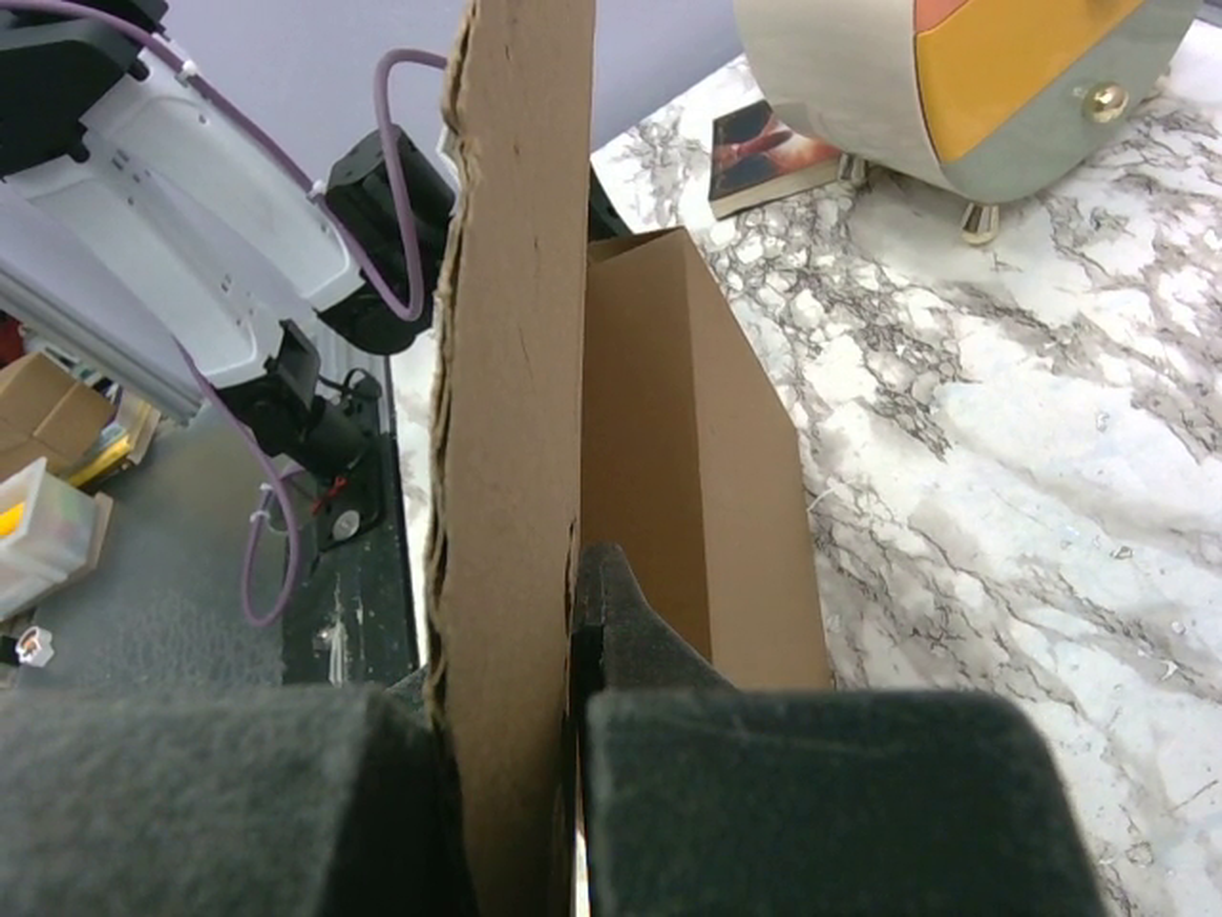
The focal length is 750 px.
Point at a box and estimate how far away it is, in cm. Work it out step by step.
Location: (52, 419)
Edges: (56, 365), (56, 472)
Apparent size = 472 - 365 = 107 px
Actual size: about 12.5 cm
Distance = focal length * actual size / apparent size = 750 * 12.5 / 107 = 87.6 cm
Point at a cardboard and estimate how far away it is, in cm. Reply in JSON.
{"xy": [690, 447], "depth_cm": 23.4}
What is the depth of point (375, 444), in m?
0.706
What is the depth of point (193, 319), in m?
0.549
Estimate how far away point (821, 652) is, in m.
0.395
